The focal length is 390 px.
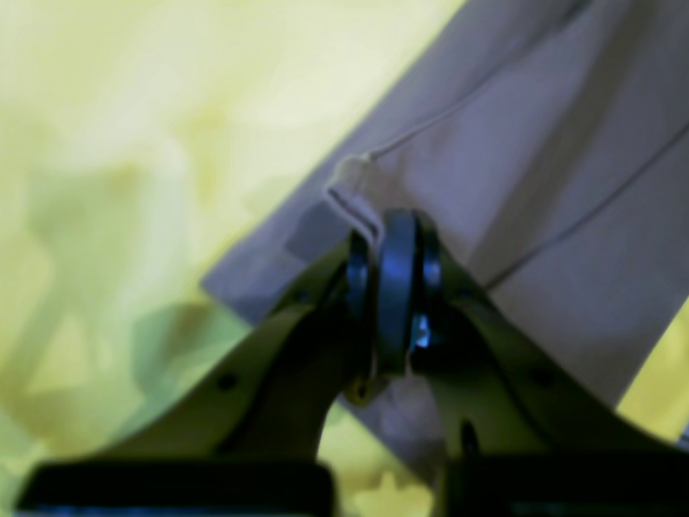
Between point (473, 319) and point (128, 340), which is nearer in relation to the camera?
point (473, 319)

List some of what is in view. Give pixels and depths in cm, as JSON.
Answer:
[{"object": "shirt", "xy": [564, 180], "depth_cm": 18.4}]

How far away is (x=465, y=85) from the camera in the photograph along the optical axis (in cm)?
17.7

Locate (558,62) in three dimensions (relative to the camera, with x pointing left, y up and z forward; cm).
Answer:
(-10.8, 9.9, 18.7)

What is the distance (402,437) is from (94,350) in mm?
120

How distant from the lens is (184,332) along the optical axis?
0.486ft

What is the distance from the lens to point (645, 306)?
0.185m

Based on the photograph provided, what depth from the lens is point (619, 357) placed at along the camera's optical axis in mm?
181

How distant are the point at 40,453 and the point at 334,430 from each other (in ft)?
0.320

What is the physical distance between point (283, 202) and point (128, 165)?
0.178 ft

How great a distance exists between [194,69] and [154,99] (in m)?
0.019

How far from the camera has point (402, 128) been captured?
169mm

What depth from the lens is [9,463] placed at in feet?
0.429

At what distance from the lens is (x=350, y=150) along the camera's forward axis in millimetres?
168

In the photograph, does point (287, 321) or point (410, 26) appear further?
point (410, 26)

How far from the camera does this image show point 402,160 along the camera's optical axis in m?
0.167

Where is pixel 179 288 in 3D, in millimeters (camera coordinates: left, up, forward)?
(59, -11, 148)
